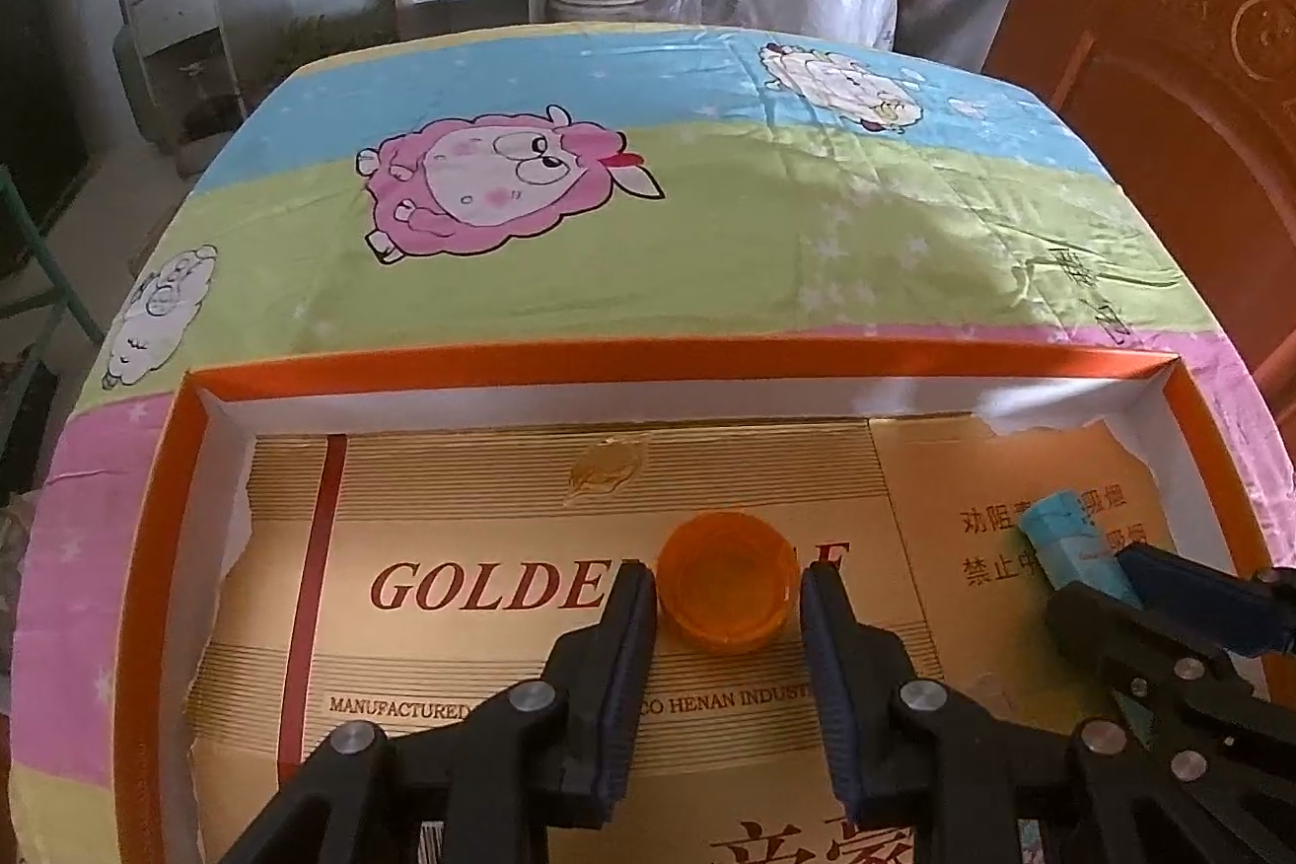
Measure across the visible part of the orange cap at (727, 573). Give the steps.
Physical size ≈ 3.0 cm
Opposite edges: (727, 511), (727, 655)
Size in pixels = 655 − 511 = 144 px
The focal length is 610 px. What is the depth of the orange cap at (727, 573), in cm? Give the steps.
Depth = focal length × physical size ÷ size in pixels = 610 × 3.0 ÷ 144 = 12.7 cm
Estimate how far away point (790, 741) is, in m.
0.115
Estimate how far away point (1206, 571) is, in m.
0.118
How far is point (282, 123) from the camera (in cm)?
22.9
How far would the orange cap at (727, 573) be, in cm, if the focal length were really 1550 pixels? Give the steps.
Depth = focal length × physical size ÷ size in pixels = 1550 × 3.0 ÷ 144 = 32.3 cm
